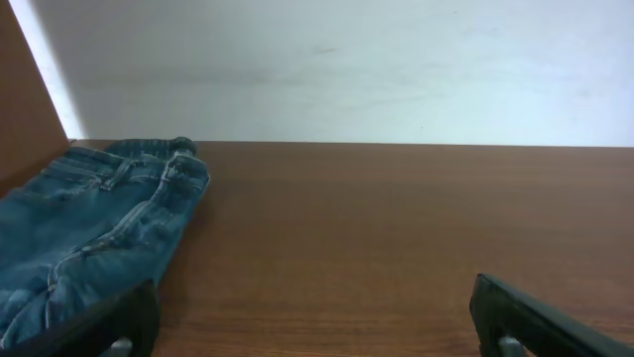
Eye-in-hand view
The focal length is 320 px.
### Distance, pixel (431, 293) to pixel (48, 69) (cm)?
76.6 centimeters.

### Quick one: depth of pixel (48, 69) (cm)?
61.0 centimeters.

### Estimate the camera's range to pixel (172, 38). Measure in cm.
55.9 centimeters.

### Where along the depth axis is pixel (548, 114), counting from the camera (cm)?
57.5 centimeters.

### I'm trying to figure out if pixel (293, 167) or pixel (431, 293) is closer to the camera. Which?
Pixel (431, 293).

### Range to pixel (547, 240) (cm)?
37.3 centimeters.

